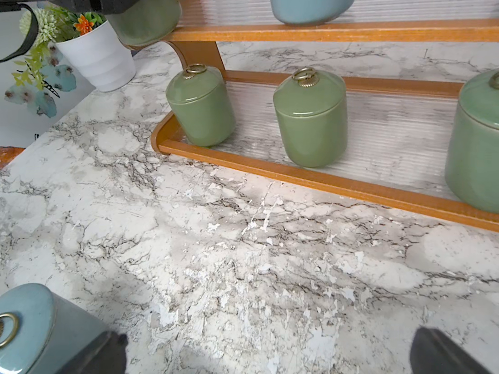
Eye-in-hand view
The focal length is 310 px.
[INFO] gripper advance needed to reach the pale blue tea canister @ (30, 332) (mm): 85
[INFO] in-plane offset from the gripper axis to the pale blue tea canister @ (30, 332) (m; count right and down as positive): [-0.17, 0.10]
